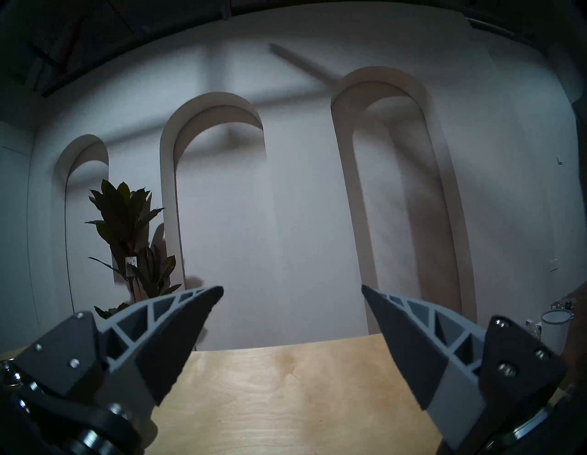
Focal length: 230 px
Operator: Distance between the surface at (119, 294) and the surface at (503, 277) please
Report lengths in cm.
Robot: They're about 282.7cm apart.
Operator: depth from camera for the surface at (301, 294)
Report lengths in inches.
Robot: 57.2in, roughly.
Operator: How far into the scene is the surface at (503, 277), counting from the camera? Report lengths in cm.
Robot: Depth: 133.9cm.
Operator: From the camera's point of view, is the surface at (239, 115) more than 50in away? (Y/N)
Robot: Y.
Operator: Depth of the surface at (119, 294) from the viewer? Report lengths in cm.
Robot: About 152.3cm.
